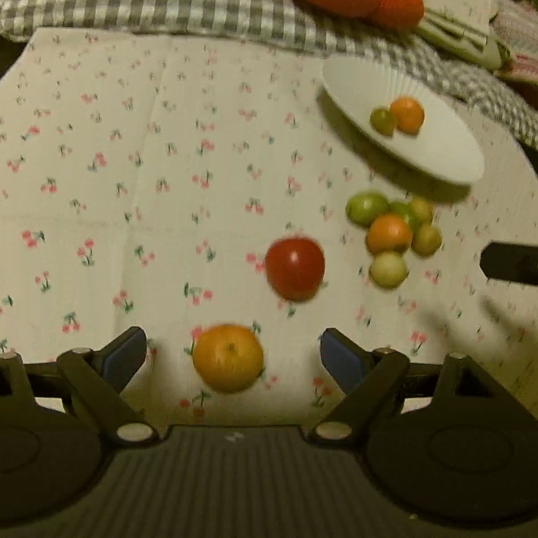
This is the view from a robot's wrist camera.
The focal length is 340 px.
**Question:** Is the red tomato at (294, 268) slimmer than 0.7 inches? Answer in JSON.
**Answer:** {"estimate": false}

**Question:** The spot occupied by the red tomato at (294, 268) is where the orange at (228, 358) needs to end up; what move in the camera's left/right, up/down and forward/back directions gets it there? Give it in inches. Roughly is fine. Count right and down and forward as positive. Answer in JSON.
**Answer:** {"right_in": 2, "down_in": -2, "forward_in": 2}

